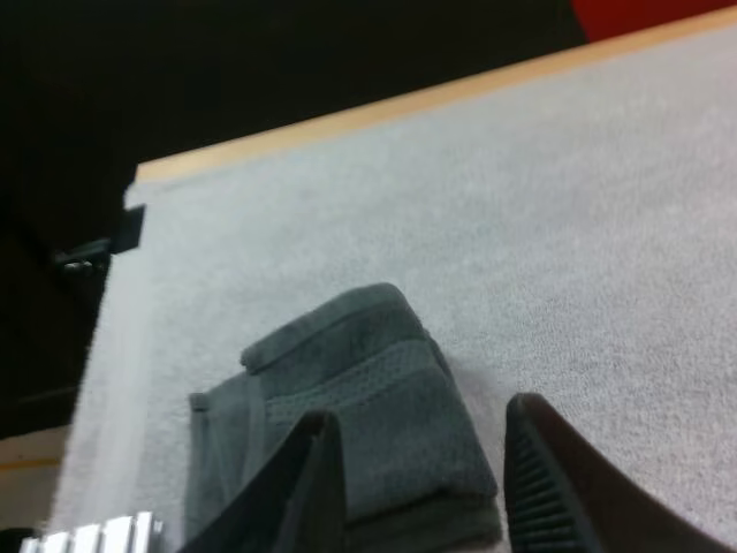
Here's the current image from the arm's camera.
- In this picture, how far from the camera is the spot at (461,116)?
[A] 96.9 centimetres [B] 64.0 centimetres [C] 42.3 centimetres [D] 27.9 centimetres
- [B] 64.0 centimetres
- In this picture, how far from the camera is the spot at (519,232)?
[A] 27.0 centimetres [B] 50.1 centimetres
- [B] 50.1 centimetres
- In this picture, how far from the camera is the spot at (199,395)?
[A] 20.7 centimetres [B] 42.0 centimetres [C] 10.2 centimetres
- [B] 42.0 centimetres
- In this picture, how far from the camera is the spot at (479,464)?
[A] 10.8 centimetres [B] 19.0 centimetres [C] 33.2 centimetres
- [C] 33.2 centimetres
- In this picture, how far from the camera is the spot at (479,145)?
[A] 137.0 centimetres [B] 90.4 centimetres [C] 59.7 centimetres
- [C] 59.7 centimetres
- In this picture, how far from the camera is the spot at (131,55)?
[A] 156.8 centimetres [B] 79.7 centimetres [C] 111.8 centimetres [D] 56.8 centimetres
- [B] 79.7 centimetres
